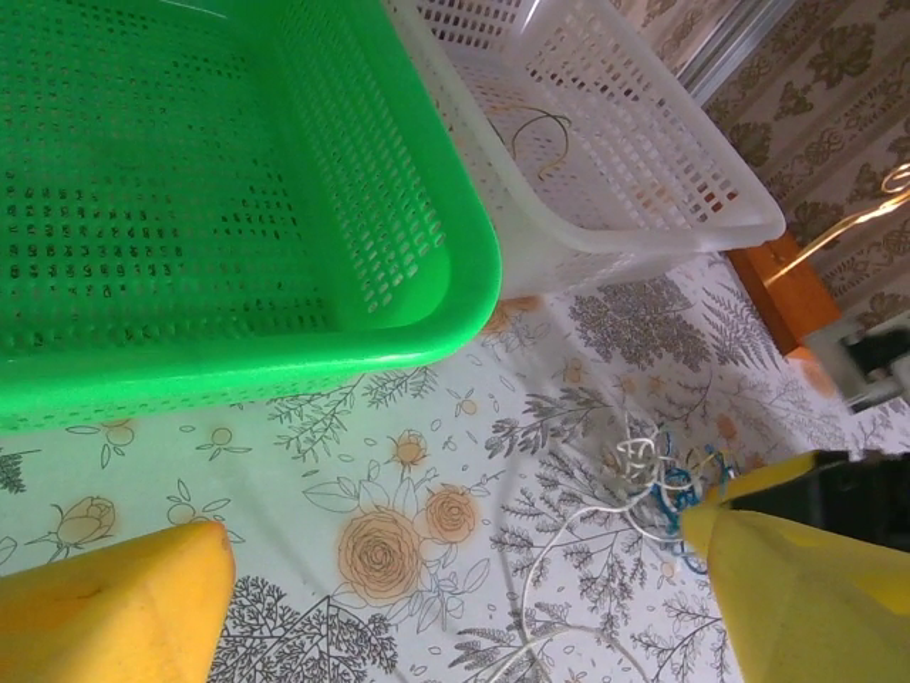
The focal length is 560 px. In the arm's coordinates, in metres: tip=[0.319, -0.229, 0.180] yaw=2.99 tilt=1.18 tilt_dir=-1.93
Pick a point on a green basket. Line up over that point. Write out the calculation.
Green basket: at (245, 216)
Where the gripper would land: (278, 677)
Gap right in the image ~ -0.064 m
Gap up in the image ~ 0.222 m
Image right, in the arm's axes = (cos(yaw), sin(yaw)) = (cos(2.99), sin(2.99)) = (-0.989, 0.151)
Image up, in the arm's axes = (-sin(yaw), cos(yaw)) = (-0.151, -0.989)
Move = gap right * image right + gap up * image up = -0.064 * (-0.989, 0.151) + 0.222 * (-0.151, -0.989) = (0.030, -0.229) m
Goal = tip + move = (0.319, -0.229) + (0.030, -0.229) = (0.349, -0.458) m
Distance to move = sqrt(0.030**2 + (-0.229)**2) = 0.231 m
Lined up before the move (within 0.02 m)? 0.231 >= 0.02, so no
